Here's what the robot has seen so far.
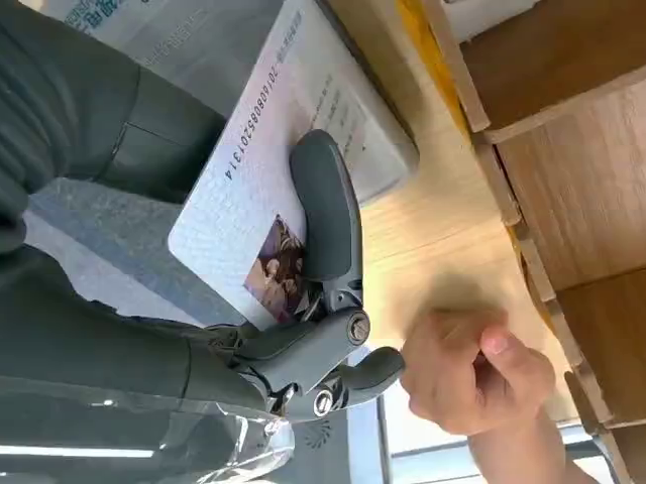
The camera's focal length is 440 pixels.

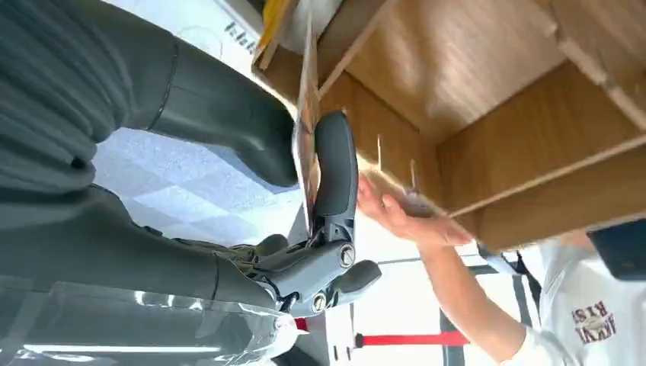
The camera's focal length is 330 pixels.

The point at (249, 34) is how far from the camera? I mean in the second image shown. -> about 19.5 cm
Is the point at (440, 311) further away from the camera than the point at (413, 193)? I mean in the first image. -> yes
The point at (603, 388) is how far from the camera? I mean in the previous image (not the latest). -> about 14.1 cm
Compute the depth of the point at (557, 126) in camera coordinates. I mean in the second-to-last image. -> about 13.6 cm
